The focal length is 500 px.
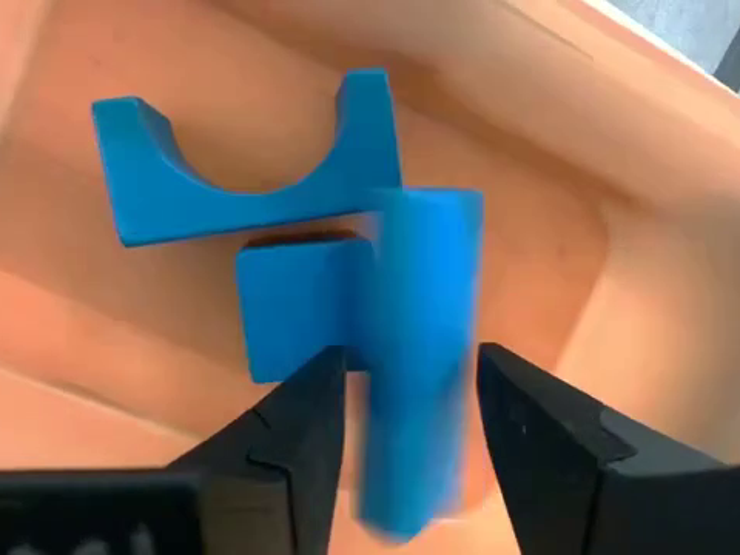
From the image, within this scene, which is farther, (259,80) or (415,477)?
(259,80)

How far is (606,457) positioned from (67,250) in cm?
13.3

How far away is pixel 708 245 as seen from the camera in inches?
4.96

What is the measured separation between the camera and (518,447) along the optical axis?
82 mm

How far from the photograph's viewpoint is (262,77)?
13.1 centimetres

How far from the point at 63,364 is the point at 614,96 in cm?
14.8

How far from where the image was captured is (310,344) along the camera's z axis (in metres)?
0.11

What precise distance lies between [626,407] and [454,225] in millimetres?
100

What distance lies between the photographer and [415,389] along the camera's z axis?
0.10 metres

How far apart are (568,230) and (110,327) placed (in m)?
0.13

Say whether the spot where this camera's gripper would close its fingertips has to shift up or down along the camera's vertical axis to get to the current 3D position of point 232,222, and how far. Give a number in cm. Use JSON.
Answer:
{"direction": "up", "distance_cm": 3.0}

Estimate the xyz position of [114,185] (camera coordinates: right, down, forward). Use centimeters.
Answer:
(-5.2, -1.9, 10.1)

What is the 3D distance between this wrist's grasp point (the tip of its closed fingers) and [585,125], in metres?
0.07

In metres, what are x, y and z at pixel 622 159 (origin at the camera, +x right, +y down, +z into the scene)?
(0.060, -0.028, 0.120)

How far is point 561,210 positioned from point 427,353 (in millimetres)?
75

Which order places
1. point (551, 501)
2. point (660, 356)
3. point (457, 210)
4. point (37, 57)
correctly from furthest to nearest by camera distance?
point (660, 356) > point (37, 57) > point (457, 210) > point (551, 501)

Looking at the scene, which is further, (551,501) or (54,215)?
(54,215)

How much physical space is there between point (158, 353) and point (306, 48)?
9.2 centimetres

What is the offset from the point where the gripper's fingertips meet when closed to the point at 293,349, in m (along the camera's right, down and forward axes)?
(-0.027, -0.003, 0.000)

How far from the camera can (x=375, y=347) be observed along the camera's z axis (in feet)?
0.33

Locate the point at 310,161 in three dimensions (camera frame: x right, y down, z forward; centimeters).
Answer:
(-1.6, -3.2, 13.7)

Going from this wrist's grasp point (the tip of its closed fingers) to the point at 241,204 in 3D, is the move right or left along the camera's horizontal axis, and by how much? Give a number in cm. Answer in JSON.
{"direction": "left", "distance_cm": 3.7}

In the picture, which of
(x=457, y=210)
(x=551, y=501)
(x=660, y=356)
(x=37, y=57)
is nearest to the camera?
(x=551, y=501)

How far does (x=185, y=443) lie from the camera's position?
0.473 ft

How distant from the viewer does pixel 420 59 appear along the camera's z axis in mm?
115

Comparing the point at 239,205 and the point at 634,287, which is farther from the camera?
the point at 634,287

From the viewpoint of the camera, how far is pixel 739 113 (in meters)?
0.09
